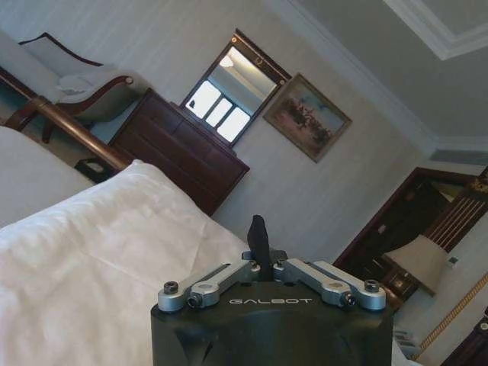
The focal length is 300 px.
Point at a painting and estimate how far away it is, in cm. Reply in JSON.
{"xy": [309, 116], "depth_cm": 328.1}
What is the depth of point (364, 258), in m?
3.397
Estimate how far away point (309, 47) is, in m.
3.170
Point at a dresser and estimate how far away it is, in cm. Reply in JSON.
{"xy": [179, 149], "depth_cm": 274.8}
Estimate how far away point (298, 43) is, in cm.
315.1
